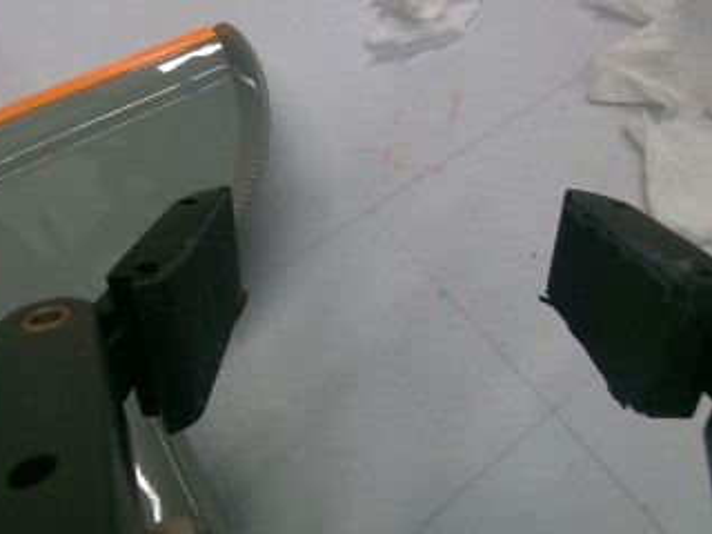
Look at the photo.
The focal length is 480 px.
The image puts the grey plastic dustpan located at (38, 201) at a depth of 19.2cm.
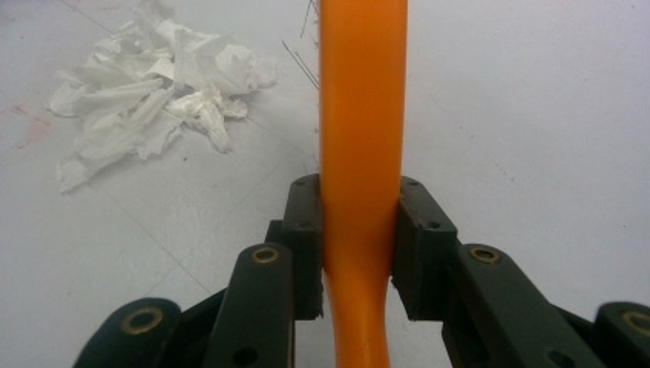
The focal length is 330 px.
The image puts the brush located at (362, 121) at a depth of 8.4cm.
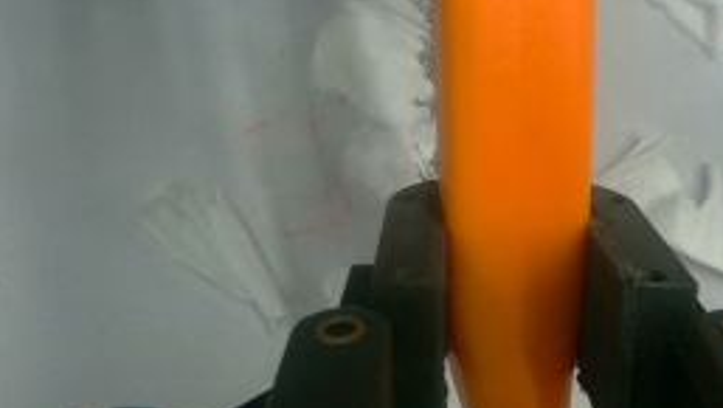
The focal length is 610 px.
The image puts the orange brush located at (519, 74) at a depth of 8.1cm.
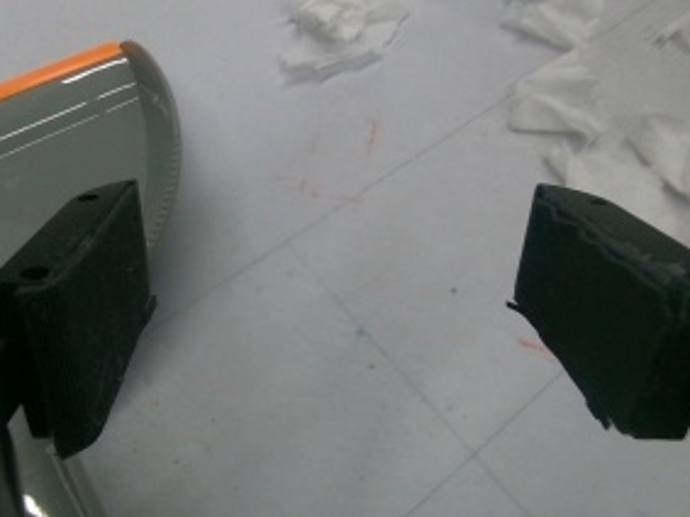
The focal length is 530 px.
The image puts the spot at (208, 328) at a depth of 17.3cm.
